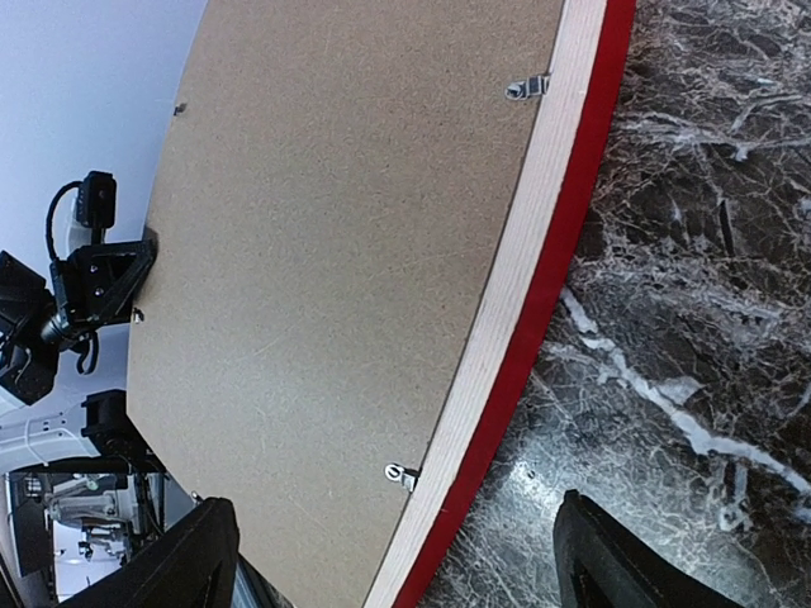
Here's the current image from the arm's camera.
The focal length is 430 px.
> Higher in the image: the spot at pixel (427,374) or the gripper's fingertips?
the spot at pixel (427,374)
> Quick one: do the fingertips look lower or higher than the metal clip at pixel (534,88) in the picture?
lower
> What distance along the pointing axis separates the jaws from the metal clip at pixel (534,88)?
about 100 mm
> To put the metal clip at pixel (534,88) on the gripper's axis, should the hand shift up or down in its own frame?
up
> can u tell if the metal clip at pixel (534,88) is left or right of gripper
right
